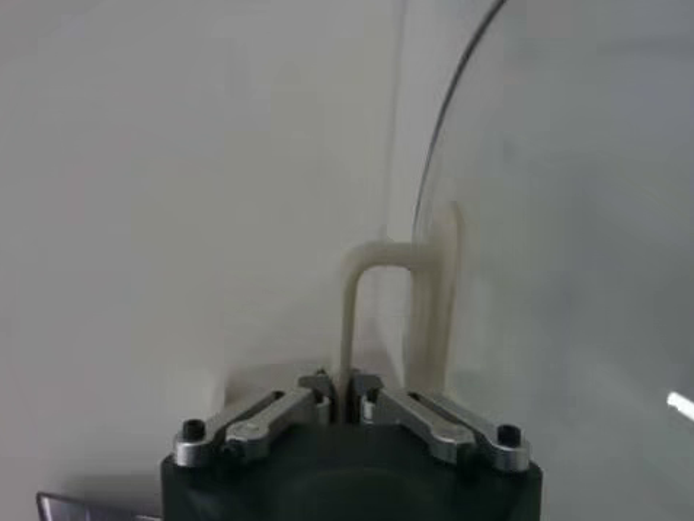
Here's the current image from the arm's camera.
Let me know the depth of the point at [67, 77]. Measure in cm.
46.3 cm
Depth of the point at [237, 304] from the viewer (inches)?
22.8 in
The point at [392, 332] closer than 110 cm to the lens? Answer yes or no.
yes
